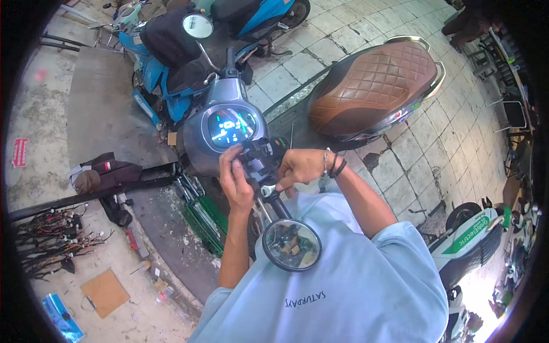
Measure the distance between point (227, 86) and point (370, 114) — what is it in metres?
0.827

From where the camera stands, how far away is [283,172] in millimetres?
424

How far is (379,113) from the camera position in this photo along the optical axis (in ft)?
2.941

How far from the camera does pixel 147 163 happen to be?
140.3 centimetres

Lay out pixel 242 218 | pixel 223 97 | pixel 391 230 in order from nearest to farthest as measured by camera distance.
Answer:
pixel 391 230, pixel 242 218, pixel 223 97

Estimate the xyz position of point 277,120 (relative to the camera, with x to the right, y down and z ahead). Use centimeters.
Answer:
(1.2, -33.4, 116.7)

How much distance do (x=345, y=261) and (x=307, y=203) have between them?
11.54 inches

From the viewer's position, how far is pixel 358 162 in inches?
54.38

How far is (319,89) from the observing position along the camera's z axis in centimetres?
74.9

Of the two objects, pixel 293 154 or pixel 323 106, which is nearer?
pixel 293 154

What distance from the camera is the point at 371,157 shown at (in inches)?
54.54

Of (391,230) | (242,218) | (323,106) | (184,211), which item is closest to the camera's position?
(391,230)

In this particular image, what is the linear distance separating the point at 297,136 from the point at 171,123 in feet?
4.939

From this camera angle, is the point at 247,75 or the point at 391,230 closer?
the point at 391,230

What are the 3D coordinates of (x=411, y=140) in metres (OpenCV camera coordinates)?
(1.249, -0.269, 1.251)

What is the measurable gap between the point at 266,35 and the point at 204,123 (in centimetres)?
127.5

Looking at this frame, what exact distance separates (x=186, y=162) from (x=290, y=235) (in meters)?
1.766

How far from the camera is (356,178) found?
34.6cm

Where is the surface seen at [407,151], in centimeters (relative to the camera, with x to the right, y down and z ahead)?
(119.2, -16.2, 126.5)

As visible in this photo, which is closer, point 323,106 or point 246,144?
point 246,144

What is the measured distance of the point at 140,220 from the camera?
103.6cm

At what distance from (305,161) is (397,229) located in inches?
10.47

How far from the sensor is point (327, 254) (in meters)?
0.293
